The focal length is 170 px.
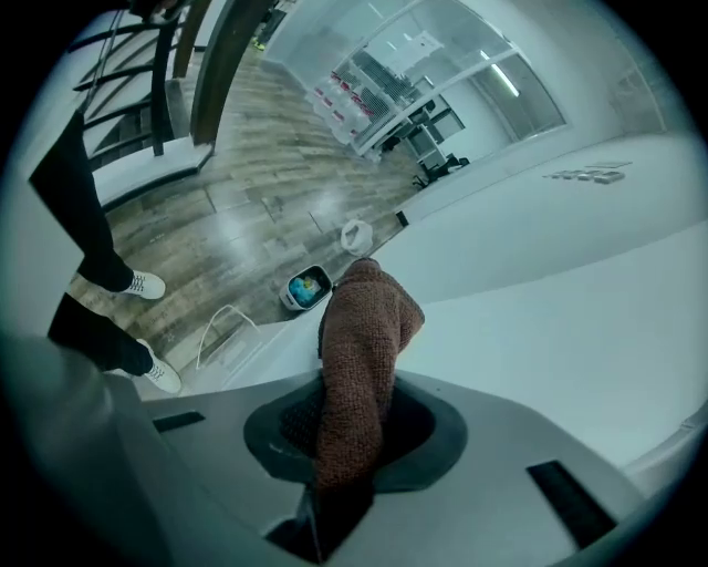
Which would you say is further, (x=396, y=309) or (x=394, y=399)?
(x=396, y=309)

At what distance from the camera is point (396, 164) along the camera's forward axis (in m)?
2.727

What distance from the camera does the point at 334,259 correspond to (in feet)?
3.992

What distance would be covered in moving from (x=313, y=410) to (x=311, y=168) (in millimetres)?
1679

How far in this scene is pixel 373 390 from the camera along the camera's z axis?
0.075 meters

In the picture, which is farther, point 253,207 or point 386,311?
point 253,207

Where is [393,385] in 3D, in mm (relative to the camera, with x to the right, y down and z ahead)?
(19, 53, 80)

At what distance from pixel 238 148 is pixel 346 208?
39.83 inches

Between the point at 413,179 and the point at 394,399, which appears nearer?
the point at 394,399

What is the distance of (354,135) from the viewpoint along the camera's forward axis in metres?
1.629

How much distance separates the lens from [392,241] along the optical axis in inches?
55.48

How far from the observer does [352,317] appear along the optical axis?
3.54 inches

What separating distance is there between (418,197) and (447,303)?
6.454 ft

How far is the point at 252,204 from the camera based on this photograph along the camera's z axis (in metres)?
0.881

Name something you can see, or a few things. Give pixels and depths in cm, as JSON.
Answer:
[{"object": "brown knitted cloth", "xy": [360, 344], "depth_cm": 8.3}]

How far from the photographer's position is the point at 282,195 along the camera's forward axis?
1039 mm

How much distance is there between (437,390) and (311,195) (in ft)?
4.718

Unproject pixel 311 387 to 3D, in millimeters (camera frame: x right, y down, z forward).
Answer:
(-24, 51, 75)
